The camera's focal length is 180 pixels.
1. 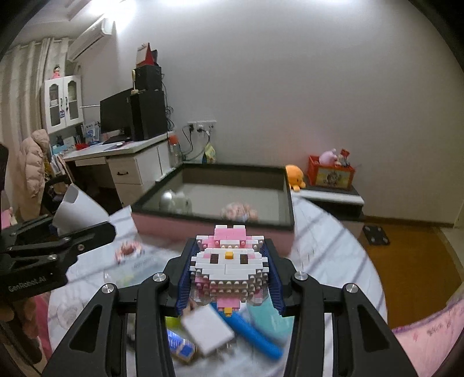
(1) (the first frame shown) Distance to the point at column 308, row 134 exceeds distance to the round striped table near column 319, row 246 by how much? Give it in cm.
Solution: 90cm
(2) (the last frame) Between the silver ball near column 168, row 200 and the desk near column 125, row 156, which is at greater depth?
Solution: The desk
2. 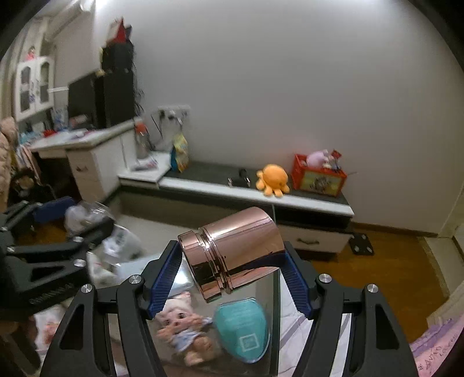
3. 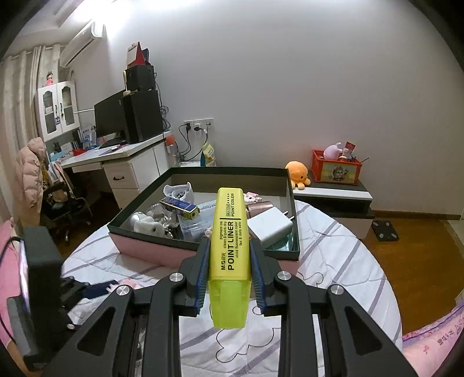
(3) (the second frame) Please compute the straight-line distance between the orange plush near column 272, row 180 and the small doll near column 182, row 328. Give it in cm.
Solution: 87cm
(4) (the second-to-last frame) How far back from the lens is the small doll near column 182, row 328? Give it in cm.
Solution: 13cm
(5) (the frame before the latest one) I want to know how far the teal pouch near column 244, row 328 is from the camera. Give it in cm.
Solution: 13cm
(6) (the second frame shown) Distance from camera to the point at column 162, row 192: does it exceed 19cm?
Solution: Yes
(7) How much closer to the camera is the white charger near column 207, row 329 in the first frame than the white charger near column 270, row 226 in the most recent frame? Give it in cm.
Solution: 6cm
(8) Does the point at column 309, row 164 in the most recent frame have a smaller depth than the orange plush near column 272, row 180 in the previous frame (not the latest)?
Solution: No
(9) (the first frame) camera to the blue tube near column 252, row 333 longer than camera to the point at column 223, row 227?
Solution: Yes
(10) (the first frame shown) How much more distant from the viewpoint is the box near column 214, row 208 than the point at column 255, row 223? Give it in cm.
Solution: 13cm
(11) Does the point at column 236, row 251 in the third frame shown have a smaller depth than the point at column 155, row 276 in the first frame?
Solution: No
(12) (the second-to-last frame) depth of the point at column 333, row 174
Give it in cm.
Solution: 92cm
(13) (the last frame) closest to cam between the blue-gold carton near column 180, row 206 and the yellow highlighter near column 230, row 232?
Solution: The yellow highlighter
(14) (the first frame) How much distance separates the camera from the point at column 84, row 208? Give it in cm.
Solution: 11cm
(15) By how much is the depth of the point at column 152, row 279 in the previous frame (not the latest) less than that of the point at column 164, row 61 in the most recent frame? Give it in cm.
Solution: 95cm
